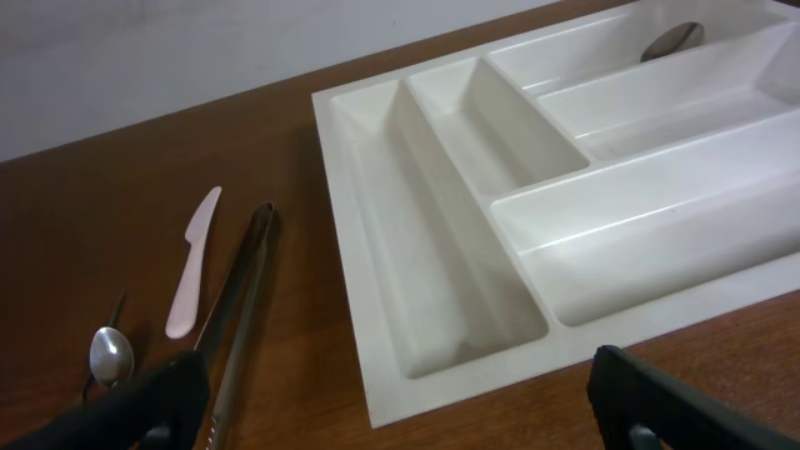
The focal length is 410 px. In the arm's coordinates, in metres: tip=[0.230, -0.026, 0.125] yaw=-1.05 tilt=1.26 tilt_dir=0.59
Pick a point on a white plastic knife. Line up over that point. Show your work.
White plastic knife: at (181, 318)
Where the gripper would land: below the picture
Error right in the picture ≈ -0.186 m
Error up in the picture ≈ 0.116 m
Picture right, in the arm's axes = (cos(yaw), sin(yaw)) = (cos(-1.05), sin(-1.05)) = (0.498, -0.867)
Picture up, in the arm's axes = (-sin(yaw), cos(yaw)) = (0.867, 0.498)
Move = error right × picture right + error up × picture up = -0.186 × (0.498, -0.867) + 0.116 × (0.867, 0.498) = (0.008, 0.219) m
Goal = tip + move = (0.230, -0.026) + (0.008, 0.219) = (0.238, 0.193) m
Length of the move = √(0.008² + 0.219²) = 0.219 m
Lined up already (within 0.02 m)? 0.219 ≥ 0.02, so no
